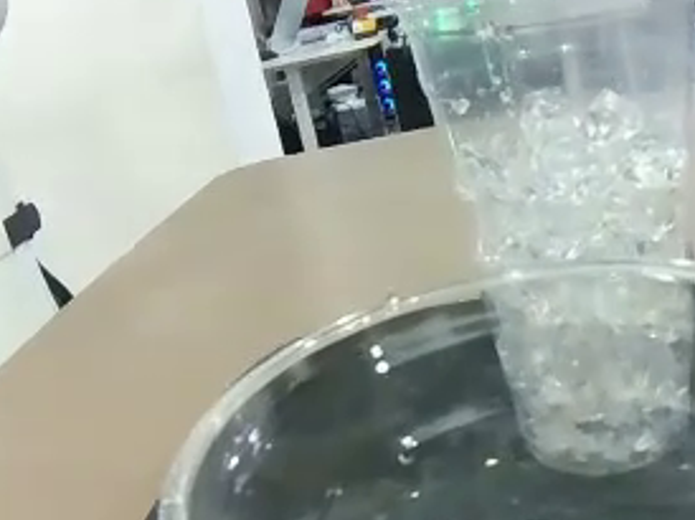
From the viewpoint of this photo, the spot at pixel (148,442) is 36.3 cm away.
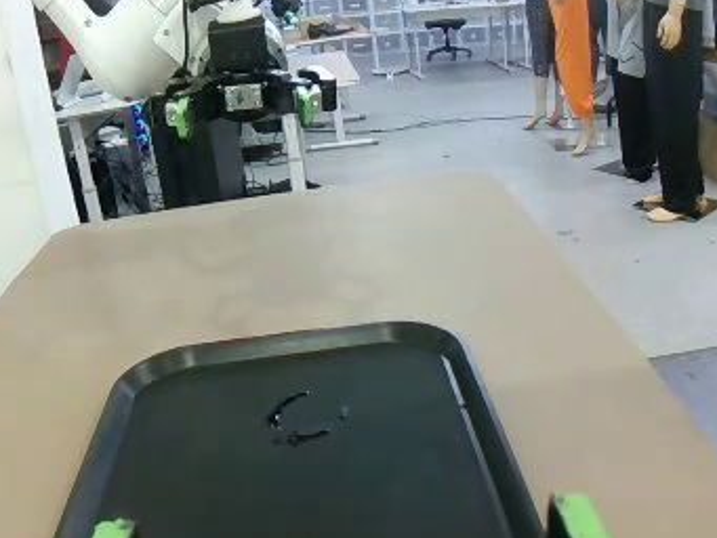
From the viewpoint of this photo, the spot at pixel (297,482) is 42.6 cm away.
